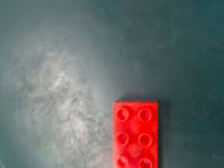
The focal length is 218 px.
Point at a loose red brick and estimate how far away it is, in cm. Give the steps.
Position in the image: (135, 149)
Edges: (112, 149), (159, 149)
Size in pixels = 159 - 112 = 47 px
Physical size: about 3.4 cm
Distance = focal length * physical size / size in pixels = 218 * 3.4 / 47 = 15.8 cm
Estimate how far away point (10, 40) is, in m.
0.203
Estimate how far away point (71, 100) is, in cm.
19.0
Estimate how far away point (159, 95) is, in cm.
17.4
